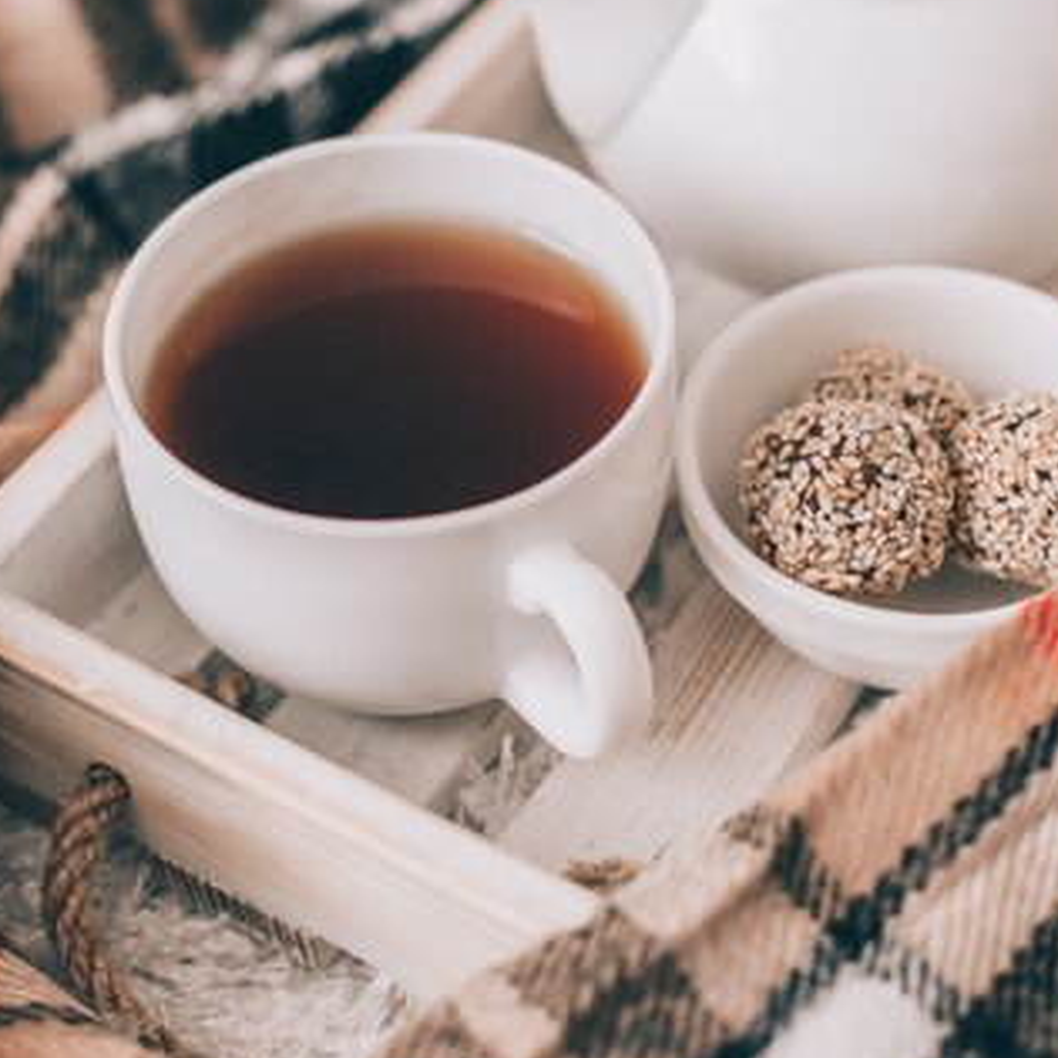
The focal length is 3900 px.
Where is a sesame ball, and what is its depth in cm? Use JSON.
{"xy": [848, 495], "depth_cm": 68.6}
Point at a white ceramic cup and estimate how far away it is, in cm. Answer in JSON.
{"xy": [434, 565], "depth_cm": 65.3}
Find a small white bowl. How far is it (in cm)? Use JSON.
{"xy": [948, 340], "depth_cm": 73.6}
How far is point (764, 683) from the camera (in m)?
0.709
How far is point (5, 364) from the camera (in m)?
0.790
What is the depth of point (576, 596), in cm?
64.9
